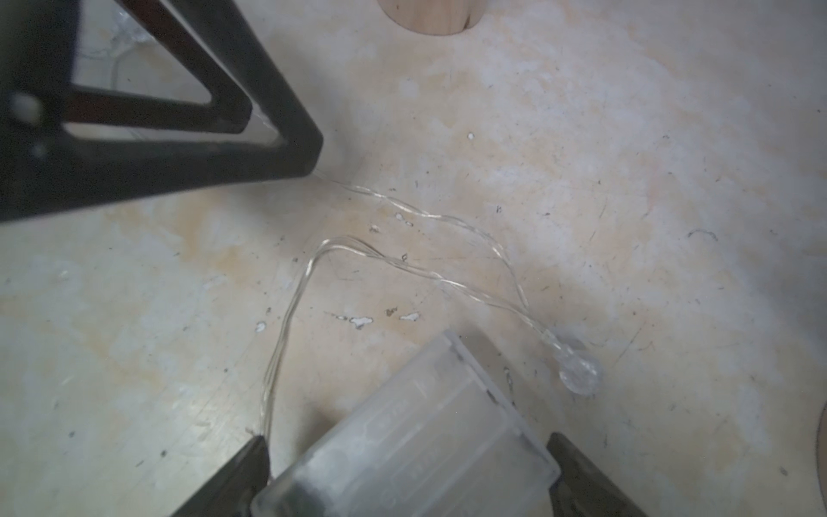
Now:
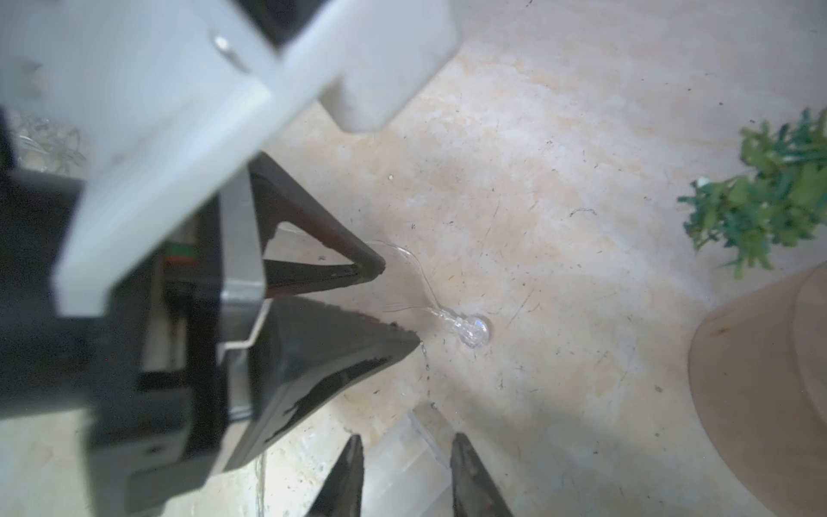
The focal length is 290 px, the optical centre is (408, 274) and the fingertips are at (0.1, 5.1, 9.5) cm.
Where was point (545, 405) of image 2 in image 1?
[657, 475]
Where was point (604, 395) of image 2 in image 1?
[725, 471]
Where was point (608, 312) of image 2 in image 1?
[729, 366]
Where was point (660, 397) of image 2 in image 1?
[785, 481]
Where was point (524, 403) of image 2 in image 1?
[632, 470]
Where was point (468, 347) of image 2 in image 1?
[566, 385]
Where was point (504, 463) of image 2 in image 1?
out of view
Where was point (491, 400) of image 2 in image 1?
[594, 460]
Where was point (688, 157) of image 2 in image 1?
[817, 192]
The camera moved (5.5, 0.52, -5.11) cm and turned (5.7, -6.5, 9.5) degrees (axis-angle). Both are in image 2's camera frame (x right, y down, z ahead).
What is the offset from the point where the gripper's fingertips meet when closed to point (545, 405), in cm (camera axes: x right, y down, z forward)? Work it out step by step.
Match in image 1: (657, 475)
Lens distortion: small
Without the rotation = (657, 475) rotated by (-5.7, 6.5, -9.5) degrees = (785, 493)
Parallax in x = 785 - 545 = 240 px
Pixels from centre = 785 - 408 = 377 px
Depth = (focal length · move right - pixels from centre · move ahead) / parallax = (290 · 5.5 - 377 · (-5.11)) / 240 = (1595 - (-1926.47)) / 240 = 3521.47 / 240 = 14.7 cm
Right of the camera ≈ 7.0 cm
Down from the camera ≈ 6.2 cm
Offset = (right, down, depth) - fingertips = (7.0, 6.2, 14.7) - (0.1, 5.1, 9.5) = (6.9, 1.1, 5.2) cm
Is that point where the fingertips would close? no
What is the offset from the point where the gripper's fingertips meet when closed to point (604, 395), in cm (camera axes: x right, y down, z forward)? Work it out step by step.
Match in image 1: (725, 471)
Lens distortion: small
Without the rotation = (725, 471) rotated by (-5.7, 6.5, -9.5) degrees = (878, 480)
Parallax in x = 878 - 604 = 274 px
Pixels from centre = 878 - 408 = 470 px
Depth = (focal length · move right - pixels from centre · move ahead) / parallax = (290 · 5.5 - 470 · (-5.11)) / 274 = (1595 - (-2401.7)) / 274 = 3996.7 / 274 = 14.6 cm
Right of the camera ≈ 9.9 cm
Down from the camera ≈ 5.6 cm
Offset = (right, down, depth) - fingertips = (9.9, 5.6, 14.6) - (0.1, 5.1, 9.5) = (9.8, 0.5, 5.1) cm
Is that point where the fingertips would close? no
